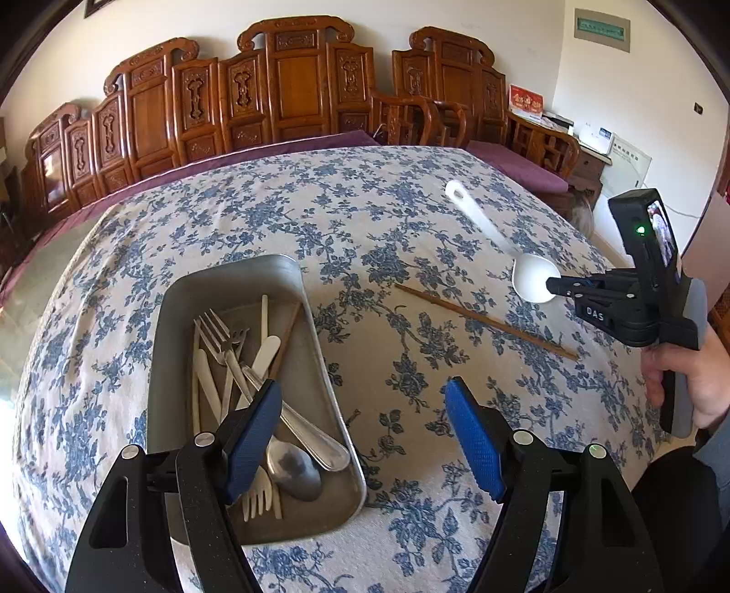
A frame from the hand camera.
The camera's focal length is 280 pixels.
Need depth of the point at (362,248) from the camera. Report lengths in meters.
It's roughly 0.323 metres from the lens.

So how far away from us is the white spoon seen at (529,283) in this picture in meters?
Estimated at 0.268 metres.

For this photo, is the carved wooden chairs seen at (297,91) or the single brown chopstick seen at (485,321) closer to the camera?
The single brown chopstick, I think.

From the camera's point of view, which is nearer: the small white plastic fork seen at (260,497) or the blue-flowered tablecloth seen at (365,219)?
The small white plastic fork, I think.

